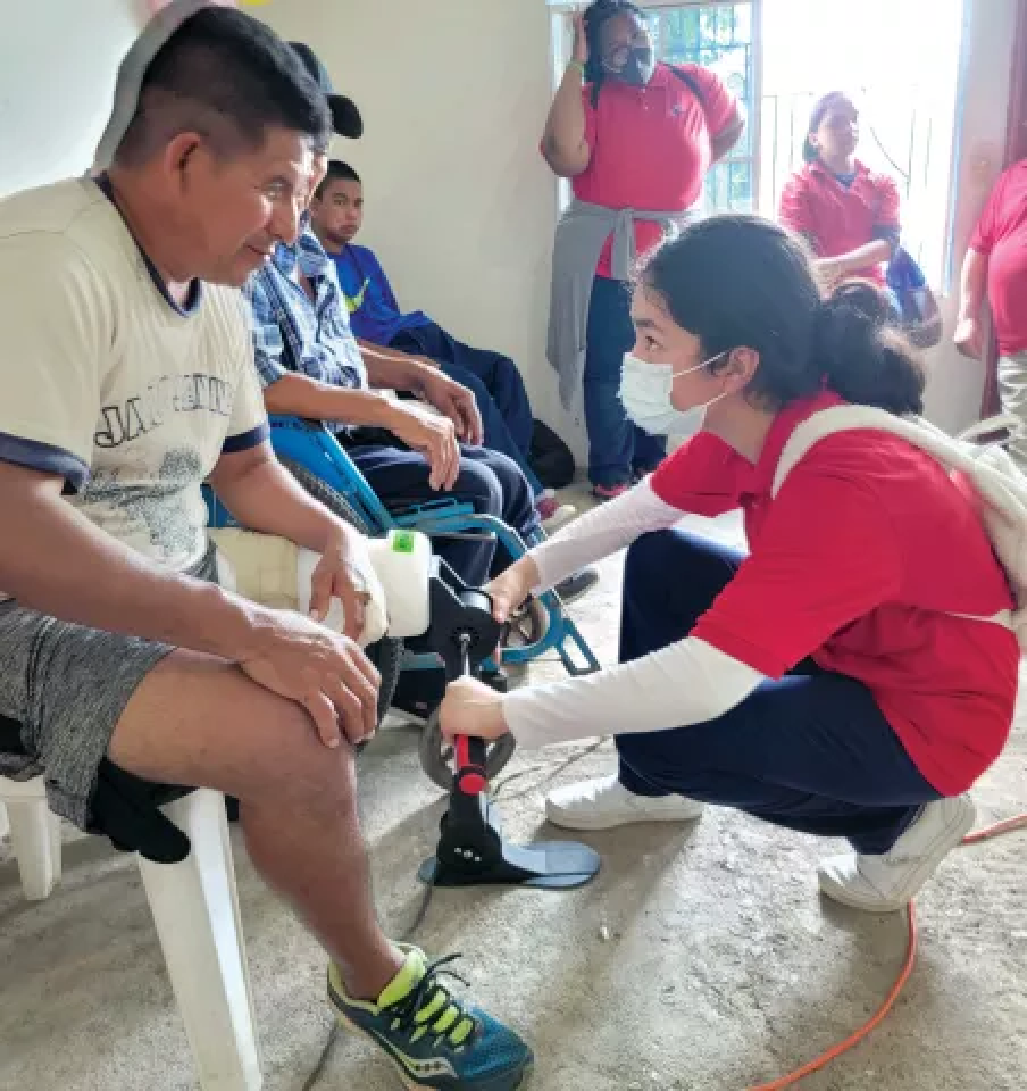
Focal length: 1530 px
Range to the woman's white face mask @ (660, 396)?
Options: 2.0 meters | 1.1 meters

2.0 meters

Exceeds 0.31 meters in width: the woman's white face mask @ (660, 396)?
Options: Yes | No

No

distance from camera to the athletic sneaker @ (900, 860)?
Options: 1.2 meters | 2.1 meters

2.1 meters

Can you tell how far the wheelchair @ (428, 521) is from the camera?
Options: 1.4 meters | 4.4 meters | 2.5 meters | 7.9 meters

2.5 meters

